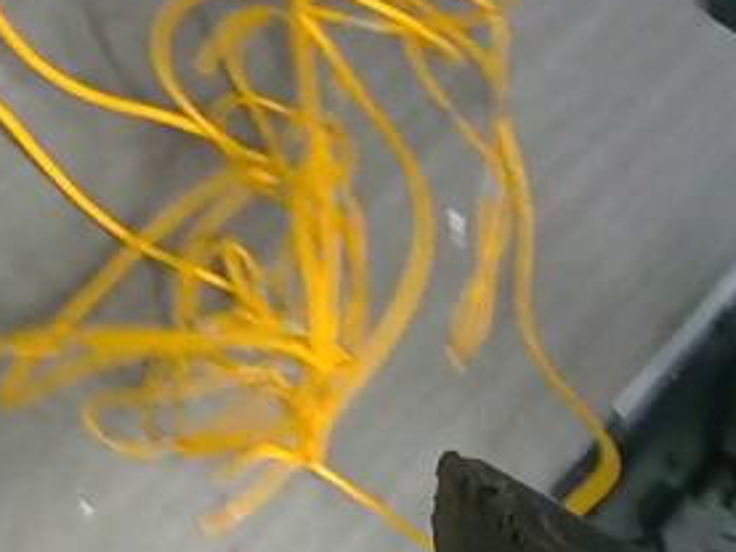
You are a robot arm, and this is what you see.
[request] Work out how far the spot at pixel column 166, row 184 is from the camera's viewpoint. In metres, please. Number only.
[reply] 0.187
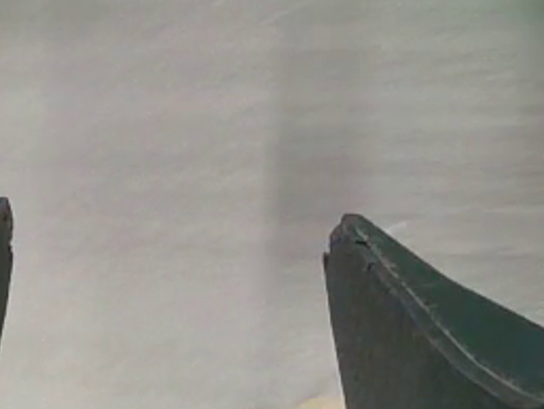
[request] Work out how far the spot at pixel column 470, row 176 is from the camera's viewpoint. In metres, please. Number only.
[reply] 0.302
